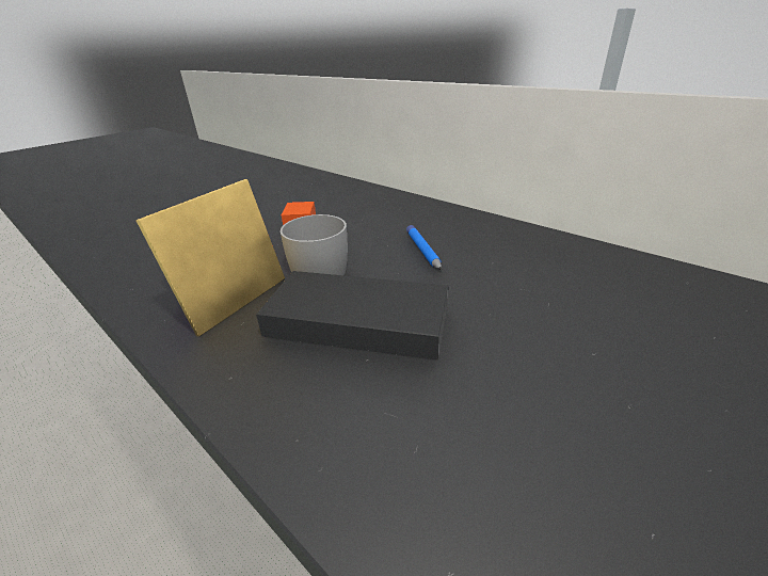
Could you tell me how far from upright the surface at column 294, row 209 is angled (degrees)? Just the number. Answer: 89
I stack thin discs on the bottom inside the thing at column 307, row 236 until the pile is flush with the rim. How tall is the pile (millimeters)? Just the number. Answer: 56
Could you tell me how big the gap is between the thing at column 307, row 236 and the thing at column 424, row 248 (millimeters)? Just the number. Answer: 103
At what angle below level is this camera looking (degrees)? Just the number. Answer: 33
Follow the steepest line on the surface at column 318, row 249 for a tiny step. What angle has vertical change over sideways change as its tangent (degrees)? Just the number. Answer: 89
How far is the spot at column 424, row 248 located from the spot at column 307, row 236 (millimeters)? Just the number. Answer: 155
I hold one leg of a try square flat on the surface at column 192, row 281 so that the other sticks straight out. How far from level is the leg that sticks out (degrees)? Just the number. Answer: 13
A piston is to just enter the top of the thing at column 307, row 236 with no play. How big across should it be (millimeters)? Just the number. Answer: 75
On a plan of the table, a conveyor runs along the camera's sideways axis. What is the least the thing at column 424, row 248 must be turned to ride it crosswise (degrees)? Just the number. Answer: 13
